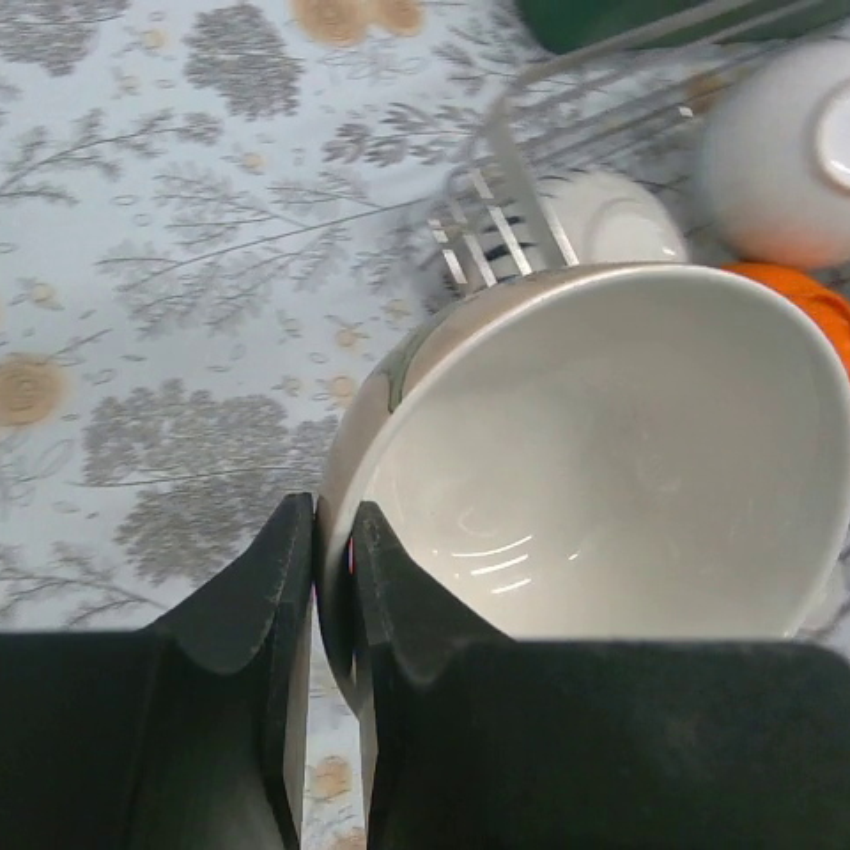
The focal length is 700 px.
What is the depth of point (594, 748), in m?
0.031
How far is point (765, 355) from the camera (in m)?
0.140
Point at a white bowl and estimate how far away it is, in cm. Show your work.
Location: (806, 172)
Edge pixels: (807, 45), (807, 268)
Size in pixels = 268 − 45 = 223 px
Physical size ≈ 10.7 cm
Depth = focal length × physical size / size in pixels = 700 × 10.7 / 223 = 33.6 cm
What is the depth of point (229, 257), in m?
0.322
